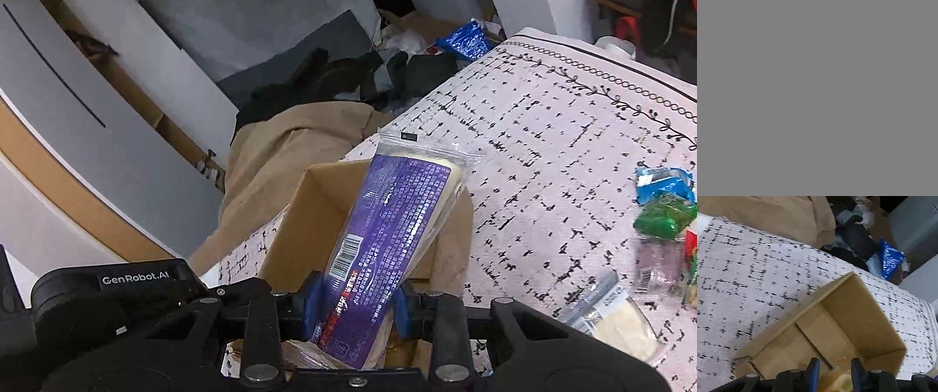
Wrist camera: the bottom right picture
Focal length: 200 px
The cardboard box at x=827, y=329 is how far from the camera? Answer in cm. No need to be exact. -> about 32 centimeters
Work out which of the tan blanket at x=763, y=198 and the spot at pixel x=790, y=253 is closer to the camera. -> the spot at pixel x=790, y=253
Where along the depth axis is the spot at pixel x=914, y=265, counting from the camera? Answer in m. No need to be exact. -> about 1.22 meters
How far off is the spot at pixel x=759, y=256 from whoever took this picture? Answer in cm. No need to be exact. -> about 33 centimeters
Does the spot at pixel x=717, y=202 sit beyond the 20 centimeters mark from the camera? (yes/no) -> yes
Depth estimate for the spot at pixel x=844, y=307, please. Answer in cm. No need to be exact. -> about 31 centimeters
